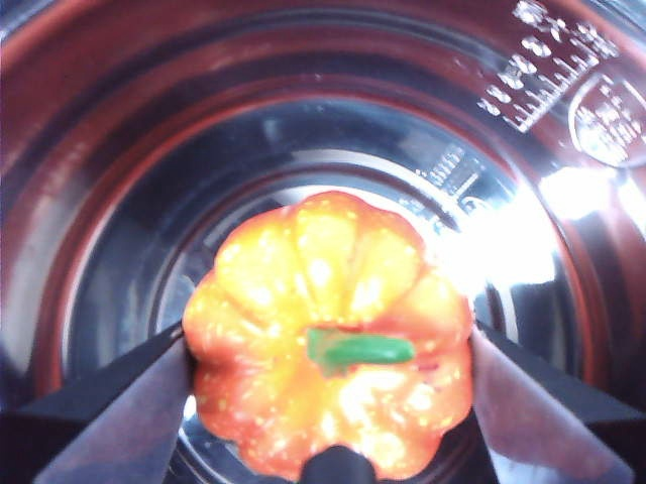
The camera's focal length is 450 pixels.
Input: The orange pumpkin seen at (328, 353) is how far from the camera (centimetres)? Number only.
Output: 10.5
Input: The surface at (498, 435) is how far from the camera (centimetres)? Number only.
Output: 11.1
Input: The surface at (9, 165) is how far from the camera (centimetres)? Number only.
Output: 12.7
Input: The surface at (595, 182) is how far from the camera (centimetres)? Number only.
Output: 14.2
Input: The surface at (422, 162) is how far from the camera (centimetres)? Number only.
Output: 17.9
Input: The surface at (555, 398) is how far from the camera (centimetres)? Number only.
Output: 9.3
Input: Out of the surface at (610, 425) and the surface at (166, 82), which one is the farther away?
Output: surface at (166, 82)
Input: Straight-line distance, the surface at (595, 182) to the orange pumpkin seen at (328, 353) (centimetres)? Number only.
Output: 10.0
